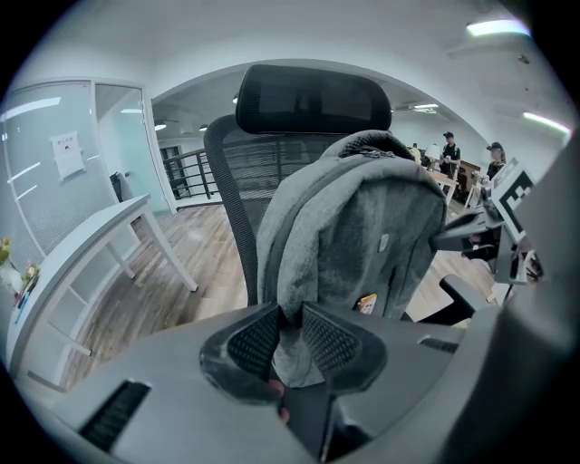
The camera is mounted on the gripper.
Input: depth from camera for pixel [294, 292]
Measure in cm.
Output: 10.0 cm
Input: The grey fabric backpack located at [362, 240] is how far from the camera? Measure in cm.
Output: 12.6 cm
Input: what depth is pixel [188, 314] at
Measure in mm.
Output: 763 mm
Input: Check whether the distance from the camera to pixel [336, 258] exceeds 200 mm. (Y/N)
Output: N
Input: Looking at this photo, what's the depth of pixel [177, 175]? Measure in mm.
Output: 2461 mm
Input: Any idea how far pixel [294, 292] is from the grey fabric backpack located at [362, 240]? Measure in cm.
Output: 8.3 cm
